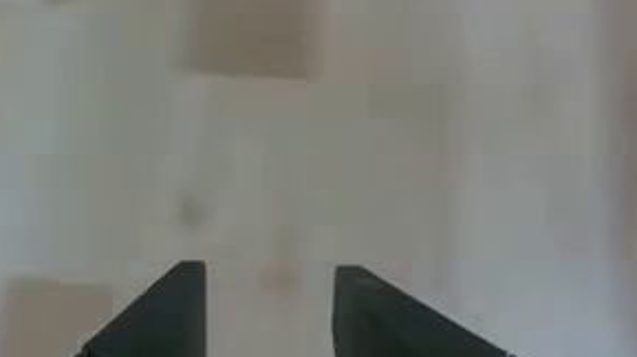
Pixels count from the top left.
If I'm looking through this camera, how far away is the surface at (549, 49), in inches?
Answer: 9.3 inches
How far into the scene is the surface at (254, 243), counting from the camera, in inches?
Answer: 8.4 inches
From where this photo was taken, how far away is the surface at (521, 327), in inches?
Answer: 8.1 inches
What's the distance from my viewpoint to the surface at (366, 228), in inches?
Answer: 8.5 inches
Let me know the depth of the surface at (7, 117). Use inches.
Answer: 9.1 inches
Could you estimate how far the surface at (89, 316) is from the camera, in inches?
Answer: 8.1 inches
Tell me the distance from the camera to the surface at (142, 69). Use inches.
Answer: 9.3 inches
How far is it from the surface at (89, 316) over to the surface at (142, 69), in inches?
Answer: 3.3 inches
